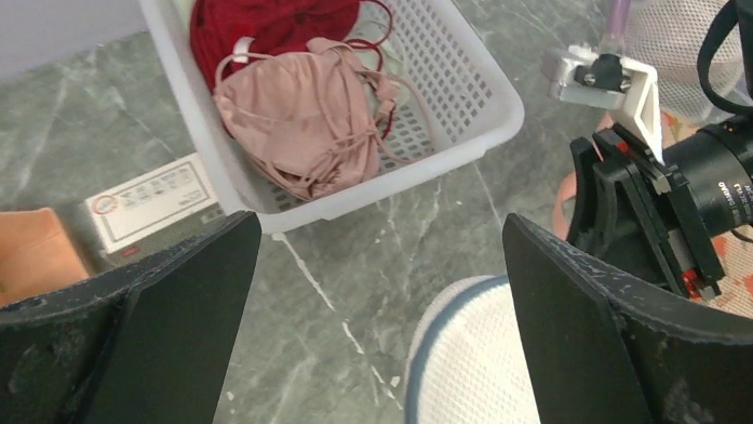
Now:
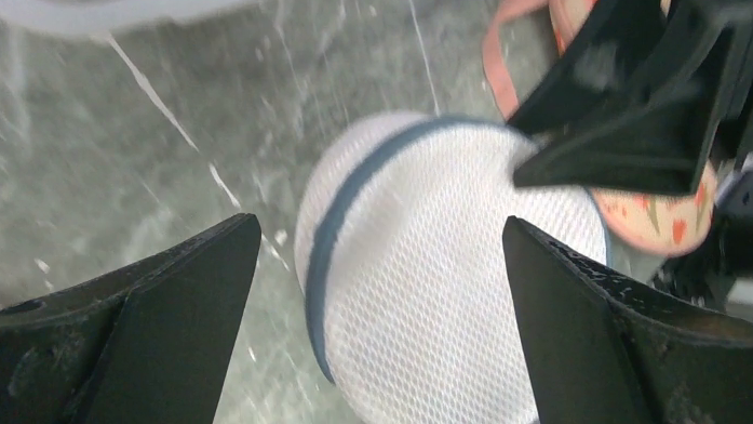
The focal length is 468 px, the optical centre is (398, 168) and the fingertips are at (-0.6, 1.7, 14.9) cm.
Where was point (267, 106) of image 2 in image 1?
[383, 277]
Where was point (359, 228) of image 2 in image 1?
[442, 362]
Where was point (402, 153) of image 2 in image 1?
[468, 303]
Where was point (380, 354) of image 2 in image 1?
out of view
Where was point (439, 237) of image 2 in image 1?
[506, 371]
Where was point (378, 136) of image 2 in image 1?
[455, 292]
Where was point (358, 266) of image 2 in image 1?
[442, 390]
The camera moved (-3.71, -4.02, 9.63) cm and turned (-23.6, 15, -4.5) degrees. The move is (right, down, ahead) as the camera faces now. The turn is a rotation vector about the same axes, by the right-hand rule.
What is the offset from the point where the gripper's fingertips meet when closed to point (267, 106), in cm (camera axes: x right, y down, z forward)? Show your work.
In image 1: (383, 277)
Lens distortion: small
With the camera's turn undone = (383, 277) rotated by (23.6, -15, 4.5) degrees = (254, 74)
Parallax in y = 74 - 106 = -32 px
Pixels from centre = 74 - 168 = -94 px
Depth = (focal length * move down - pixels from centre * move ahead) / parallax = (468 * (-4.02) - (-94) * 9.63) / (-32) = (-1881.36 - (-905.22)) / (-32) = -976.14 / (-32) = 30.5 cm
Right of the camera = (x - centre x) * depth / focal length = (267 - 398) * 30.5 / 468 = -8.5 cm
Down from the camera = (y - centre y) * depth / focal length = (106 - 168) * 30.5 / 468 = -4.0 cm
Offset = (right, down, depth) - fingertips = (-8.5, -4.0, 30.5) - (-0.6, 1.7, 14.9) = (-7.9, -5.7, 15.6) cm
Between the fingers? no
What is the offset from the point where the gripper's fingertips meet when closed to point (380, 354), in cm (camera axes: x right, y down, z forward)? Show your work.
In image 1: out of view, so can't triangulate
Estimated depth ~ 19.6 cm
Right of the camera = (x - centre x) * depth / focal length = (380 - 398) * 19.6 / 468 = -0.8 cm
Down from the camera = (y - centre y) * depth / focal length = (354 - 168) * 19.6 / 468 = 7.8 cm
Offset = (right, down, depth) - fingertips = (-0.8, 7.8, 19.6) - (-0.6, 1.7, 14.9) = (-0.2, 6.1, 4.7) cm
Between the fingers? no
